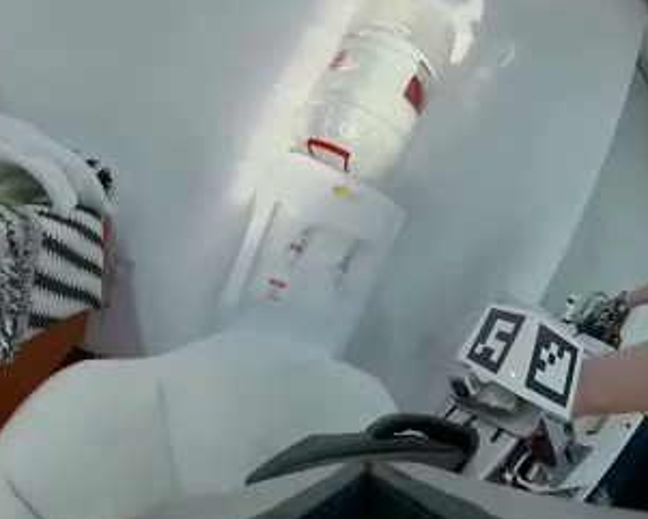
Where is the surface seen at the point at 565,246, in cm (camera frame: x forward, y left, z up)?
(122.3, -106.4, 8.6)

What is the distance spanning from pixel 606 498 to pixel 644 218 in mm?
1804

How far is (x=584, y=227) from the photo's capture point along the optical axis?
1387 mm

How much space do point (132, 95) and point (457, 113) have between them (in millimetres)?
953

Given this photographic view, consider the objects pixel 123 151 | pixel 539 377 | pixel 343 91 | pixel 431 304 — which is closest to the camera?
pixel 539 377

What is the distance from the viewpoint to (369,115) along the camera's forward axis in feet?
2.183

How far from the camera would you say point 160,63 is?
772 mm

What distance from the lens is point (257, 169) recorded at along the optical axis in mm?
891

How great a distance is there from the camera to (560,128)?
1.087m

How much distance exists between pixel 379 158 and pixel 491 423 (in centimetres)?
62.6

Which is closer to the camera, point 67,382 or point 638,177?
point 67,382

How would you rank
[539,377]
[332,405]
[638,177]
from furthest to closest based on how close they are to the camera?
1. [638,177]
2. [332,405]
3. [539,377]

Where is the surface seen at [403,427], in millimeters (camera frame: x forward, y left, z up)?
(224, -60, -130)

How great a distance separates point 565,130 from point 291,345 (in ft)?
4.383

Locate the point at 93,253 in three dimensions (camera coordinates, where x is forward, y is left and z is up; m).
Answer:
(0.649, 0.503, 0.026)

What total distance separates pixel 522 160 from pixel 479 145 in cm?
21.4

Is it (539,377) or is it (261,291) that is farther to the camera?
(261,291)

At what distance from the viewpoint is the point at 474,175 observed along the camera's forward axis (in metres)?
1.045

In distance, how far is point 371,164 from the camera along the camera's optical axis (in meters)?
0.723

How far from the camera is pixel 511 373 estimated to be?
0.654ft

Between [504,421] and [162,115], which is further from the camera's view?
[162,115]

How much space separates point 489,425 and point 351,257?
19.72 inches

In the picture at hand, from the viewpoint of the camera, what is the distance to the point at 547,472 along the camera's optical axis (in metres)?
0.190
